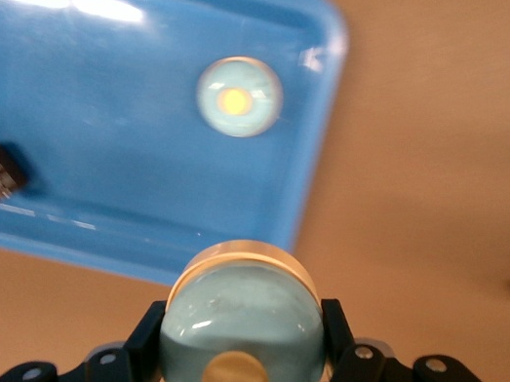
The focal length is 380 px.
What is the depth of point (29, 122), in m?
0.330
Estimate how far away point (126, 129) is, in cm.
32.9
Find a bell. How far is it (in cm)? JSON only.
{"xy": [241, 337], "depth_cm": 11.6}
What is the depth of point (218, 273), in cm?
12.8
